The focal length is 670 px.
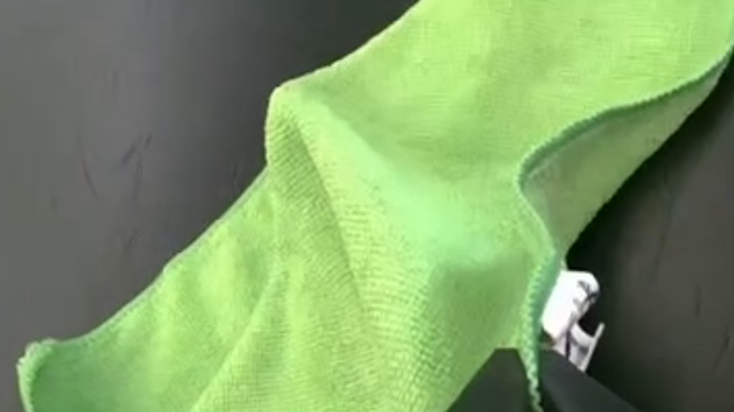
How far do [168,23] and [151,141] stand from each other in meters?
0.06

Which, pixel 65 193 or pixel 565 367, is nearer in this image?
pixel 565 367

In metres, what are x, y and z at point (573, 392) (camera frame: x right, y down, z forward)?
(0.027, 0.024, 0.083)

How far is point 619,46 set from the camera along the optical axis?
8.16 inches

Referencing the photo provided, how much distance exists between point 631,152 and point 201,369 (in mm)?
163

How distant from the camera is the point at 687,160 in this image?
200mm

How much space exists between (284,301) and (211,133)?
11.0 cm

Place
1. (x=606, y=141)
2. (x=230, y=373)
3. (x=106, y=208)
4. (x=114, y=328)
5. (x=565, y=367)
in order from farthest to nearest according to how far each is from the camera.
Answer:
(x=106, y=208), (x=114, y=328), (x=230, y=373), (x=606, y=141), (x=565, y=367)

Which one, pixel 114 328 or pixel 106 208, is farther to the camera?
pixel 106 208

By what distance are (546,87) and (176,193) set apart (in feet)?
0.56

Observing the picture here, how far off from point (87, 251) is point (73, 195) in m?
0.03

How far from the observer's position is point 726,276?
0.18m

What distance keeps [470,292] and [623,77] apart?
0.09 metres

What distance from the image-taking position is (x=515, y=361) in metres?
0.10

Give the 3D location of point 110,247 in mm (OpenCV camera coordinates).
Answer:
(-112, 19, 315)

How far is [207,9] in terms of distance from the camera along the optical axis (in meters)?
0.34

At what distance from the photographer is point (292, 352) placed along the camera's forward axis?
217mm

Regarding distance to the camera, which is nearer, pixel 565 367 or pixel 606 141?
pixel 565 367

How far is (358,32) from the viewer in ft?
0.94

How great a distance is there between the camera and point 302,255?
0.737ft

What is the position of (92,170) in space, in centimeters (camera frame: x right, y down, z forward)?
(-12.7, -1.5, 33.9)

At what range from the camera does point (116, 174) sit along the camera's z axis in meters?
0.33

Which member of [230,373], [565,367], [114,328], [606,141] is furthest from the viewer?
[114,328]
